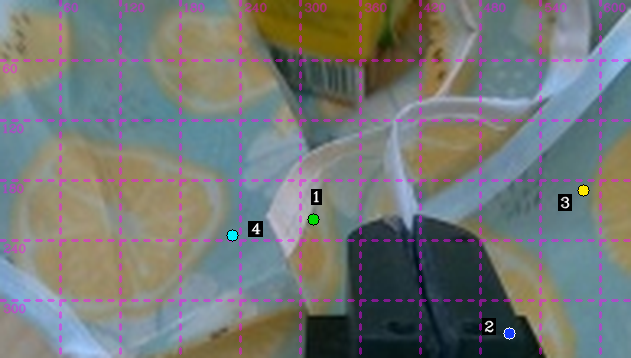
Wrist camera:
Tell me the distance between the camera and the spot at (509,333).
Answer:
3.0 inches
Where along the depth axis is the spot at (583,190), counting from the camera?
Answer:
6.3 inches
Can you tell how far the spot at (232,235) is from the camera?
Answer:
7.2 inches
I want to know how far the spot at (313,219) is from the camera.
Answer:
5.8 inches
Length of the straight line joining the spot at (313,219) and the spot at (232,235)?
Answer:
1.6 inches
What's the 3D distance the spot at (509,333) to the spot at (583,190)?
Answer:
3.6 inches
